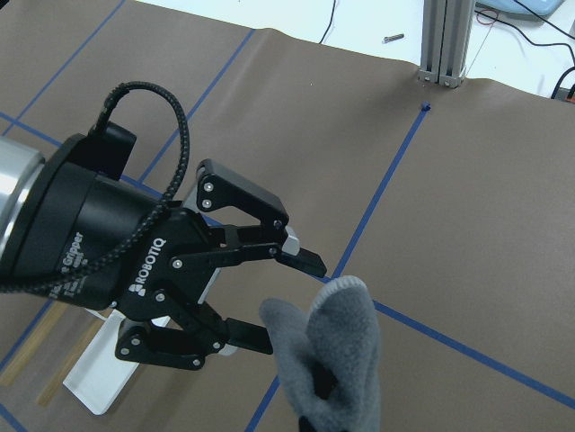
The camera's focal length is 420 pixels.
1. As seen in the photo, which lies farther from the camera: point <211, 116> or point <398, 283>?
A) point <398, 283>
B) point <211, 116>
B
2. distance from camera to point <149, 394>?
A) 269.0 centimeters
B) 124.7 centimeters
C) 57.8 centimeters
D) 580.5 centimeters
C
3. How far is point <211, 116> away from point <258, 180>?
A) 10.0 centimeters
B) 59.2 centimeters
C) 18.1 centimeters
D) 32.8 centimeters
C
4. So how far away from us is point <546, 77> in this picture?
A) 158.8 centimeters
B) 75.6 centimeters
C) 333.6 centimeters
B
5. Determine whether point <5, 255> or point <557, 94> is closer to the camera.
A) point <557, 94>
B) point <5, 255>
B
